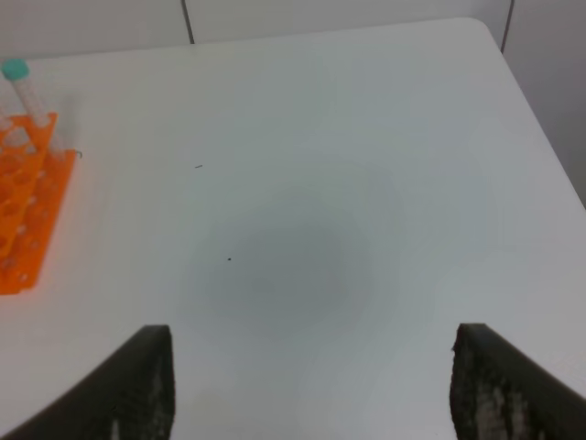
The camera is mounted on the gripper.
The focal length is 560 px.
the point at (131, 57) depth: 67 cm
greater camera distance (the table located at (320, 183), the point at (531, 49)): the point at (531, 49)
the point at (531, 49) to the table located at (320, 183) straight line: 39 cm
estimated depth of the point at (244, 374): 40 cm
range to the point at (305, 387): 39 cm
